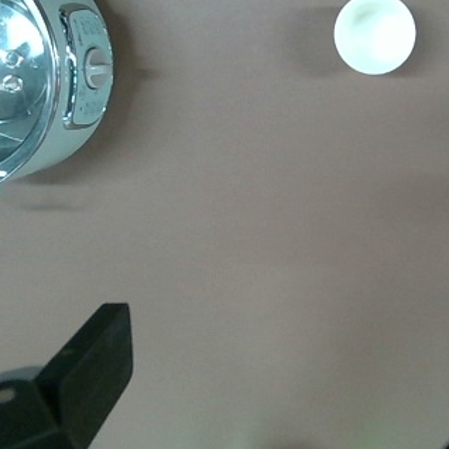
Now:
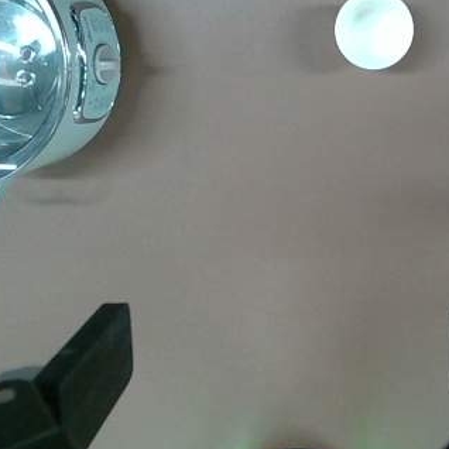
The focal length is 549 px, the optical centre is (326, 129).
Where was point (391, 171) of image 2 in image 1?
[392, 177]
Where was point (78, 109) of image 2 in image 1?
[68, 115]
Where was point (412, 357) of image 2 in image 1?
[413, 367]
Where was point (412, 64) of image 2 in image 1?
[414, 68]
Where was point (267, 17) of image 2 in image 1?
[264, 19]
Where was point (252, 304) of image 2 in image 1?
[248, 313]
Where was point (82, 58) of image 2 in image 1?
[72, 62]
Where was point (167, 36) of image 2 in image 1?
[161, 38]
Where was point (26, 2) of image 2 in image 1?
[14, 3]
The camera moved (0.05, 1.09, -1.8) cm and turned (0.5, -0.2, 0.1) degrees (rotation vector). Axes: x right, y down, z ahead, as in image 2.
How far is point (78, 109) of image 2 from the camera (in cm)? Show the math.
Match in image 1: (68, 115)
Lens distortion: small
Without the rotation = (68, 115) rotated by (-0.5, 0.2, -0.1) degrees = (70, 120)
Parallax in y = 120 - 109 = 11 px
Pixels from centre = 120 - 129 = -9 px
Depth = (focal length * move down - pixels from centre * move ahead) / parallax = (549 * 1.09 - (-9) * (-1.8)) / 11 = (598.41 - 16.2) / 11 = 582.21 / 11 = 52.9 cm
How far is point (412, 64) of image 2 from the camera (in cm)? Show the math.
Match in image 1: (414, 68)
Lens distortion: small
Without the rotation = (414, 68) rotated by (-0.5, 0.2, -0.1) degrees = (416, 73)
Parallax in y = 73 - 64 = 9 px, too small to triangulate
Depth by eye ~ 62.6 cm
